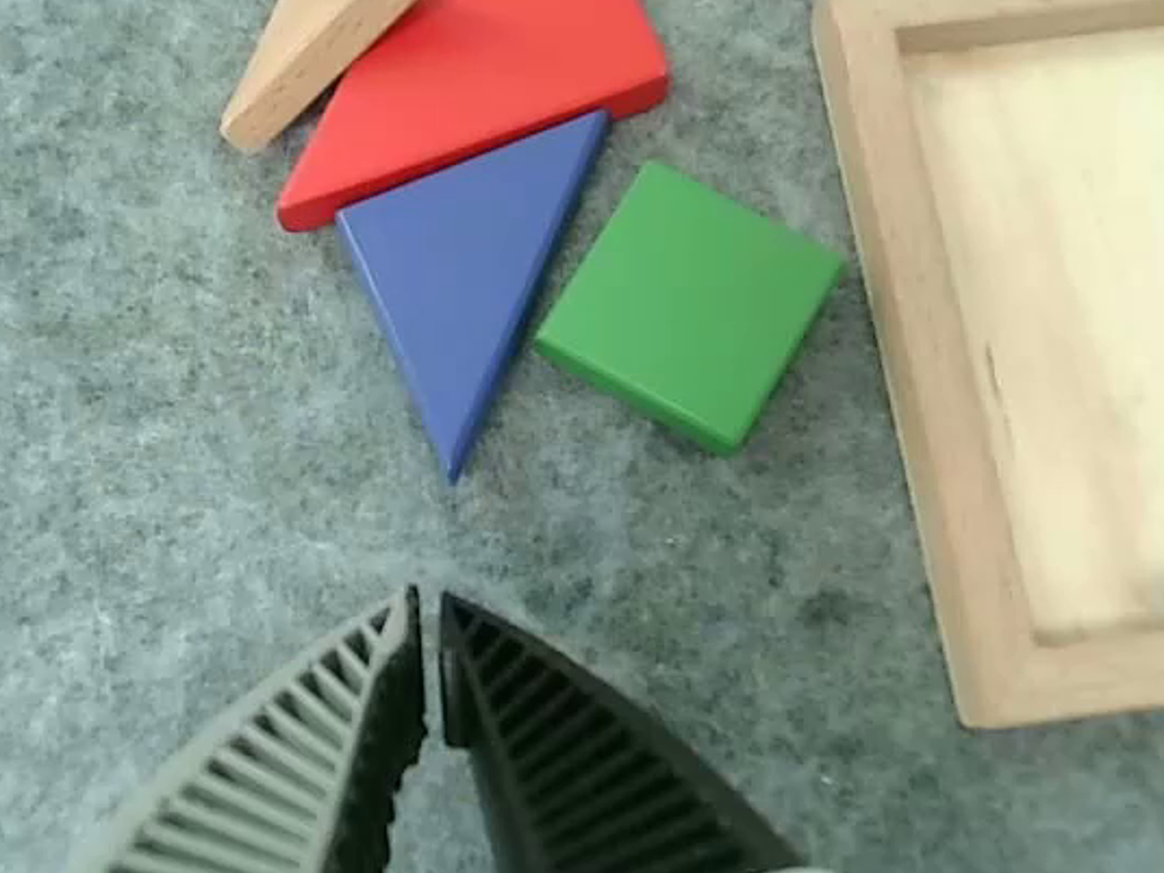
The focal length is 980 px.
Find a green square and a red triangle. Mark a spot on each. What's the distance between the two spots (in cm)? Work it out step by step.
Green square: pixel (691, 300), depth ~ 14.5 cm
Red triangle: pixel (504, 55), depth ~ 15.6 cm
Difference in the image plane ~ 5.0 cm
Depth difference = 15.6 - 14.5 = 1.1 cm
Total distance = sqrt(difference in the image plane**2 + depth difference**2) = sqrt(5.0**2 + 1.1**2) = 5.1 cm
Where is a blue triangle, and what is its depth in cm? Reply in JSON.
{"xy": [450, 246], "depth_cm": 15.0}
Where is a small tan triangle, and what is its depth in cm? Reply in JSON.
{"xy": [331, 16], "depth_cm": 15.0}
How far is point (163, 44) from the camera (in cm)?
16.9
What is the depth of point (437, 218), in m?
0.151
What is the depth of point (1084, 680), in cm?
13.2
